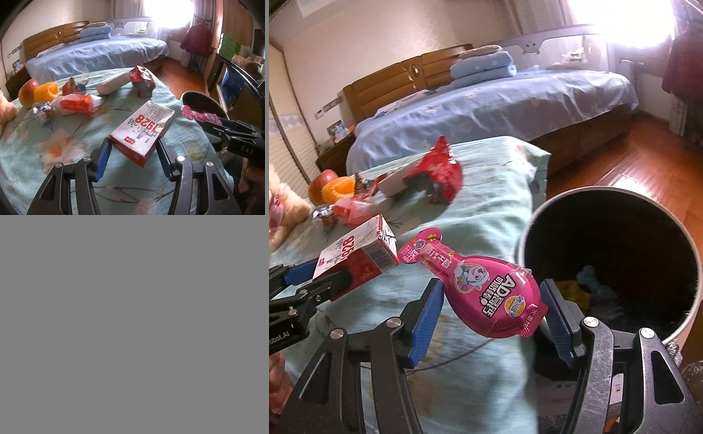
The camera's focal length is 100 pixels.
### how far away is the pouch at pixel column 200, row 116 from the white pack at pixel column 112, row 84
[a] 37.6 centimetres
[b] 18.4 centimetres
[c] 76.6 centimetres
[b]

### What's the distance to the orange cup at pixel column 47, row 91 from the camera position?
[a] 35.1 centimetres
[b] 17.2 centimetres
[b]

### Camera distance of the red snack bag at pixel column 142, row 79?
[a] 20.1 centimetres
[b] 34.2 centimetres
[a]

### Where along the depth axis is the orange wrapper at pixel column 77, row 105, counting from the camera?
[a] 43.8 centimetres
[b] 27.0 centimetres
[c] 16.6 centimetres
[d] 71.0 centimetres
[c]

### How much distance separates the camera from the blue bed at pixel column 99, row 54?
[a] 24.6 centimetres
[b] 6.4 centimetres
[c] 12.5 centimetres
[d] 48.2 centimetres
[d]

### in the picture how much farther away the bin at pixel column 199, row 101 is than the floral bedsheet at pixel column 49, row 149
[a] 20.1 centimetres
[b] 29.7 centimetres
[a]

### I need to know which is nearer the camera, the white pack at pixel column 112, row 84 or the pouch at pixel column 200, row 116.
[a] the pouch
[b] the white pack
[a]

